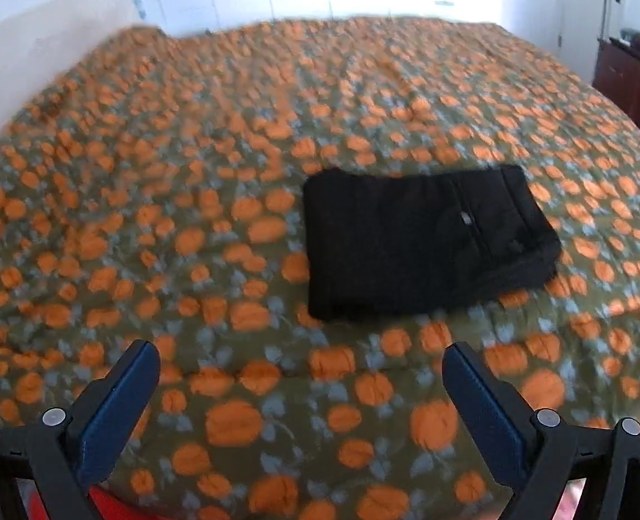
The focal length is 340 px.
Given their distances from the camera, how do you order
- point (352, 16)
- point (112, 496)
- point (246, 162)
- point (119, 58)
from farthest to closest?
point (352, 16)
point (119, 58)
point (246, 162)
point (112, 496)

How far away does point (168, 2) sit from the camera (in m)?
1.66

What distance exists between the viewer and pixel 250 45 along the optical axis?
1150 millimetres

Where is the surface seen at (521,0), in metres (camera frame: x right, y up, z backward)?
(1.639, 1.989, -1.754)

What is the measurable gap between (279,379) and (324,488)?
4.83 inches

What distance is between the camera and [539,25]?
189.9cm

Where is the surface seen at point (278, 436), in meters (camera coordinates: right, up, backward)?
(-0.038, -0.172, -0.300)

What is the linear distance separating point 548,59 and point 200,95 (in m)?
1.25

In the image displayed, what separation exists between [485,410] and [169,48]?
157.3 cm

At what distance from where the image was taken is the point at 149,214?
534mm

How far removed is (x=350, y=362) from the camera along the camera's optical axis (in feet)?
1.13

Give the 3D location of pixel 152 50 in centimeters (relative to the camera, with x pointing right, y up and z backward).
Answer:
(-65.6, 83.1, -105.5)

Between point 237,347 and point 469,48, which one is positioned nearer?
point 237,347

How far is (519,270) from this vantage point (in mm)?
353

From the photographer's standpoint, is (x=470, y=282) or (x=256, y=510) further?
(x=470, y=282)

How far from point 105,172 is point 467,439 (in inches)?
31.19

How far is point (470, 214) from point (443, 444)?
0.28m

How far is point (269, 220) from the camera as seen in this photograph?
1.624 ft

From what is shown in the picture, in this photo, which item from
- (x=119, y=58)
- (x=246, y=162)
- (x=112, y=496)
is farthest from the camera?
(x=119, y=58)

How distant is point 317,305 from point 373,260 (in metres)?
0.08

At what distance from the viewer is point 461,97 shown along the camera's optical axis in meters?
0.69

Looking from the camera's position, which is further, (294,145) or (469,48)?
(469,48)

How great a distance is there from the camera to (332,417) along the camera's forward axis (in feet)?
1.01
